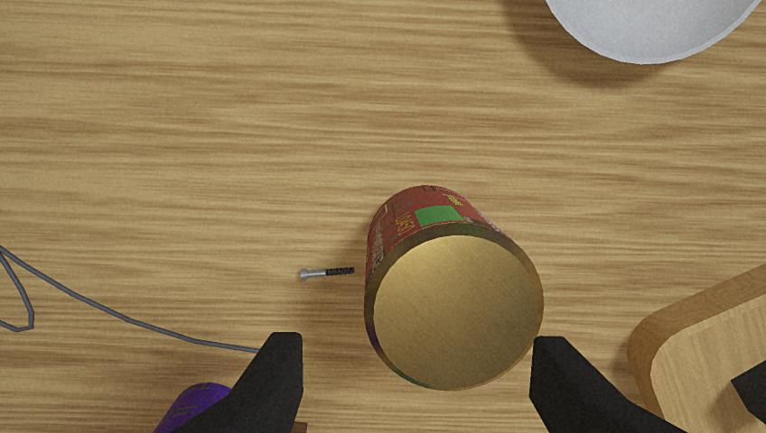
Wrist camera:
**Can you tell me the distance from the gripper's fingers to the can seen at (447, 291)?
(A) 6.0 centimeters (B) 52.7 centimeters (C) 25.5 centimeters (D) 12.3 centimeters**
(A)

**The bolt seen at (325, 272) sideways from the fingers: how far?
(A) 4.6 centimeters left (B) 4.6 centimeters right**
(A)

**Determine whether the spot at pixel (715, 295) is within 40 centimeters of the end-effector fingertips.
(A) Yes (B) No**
(A)

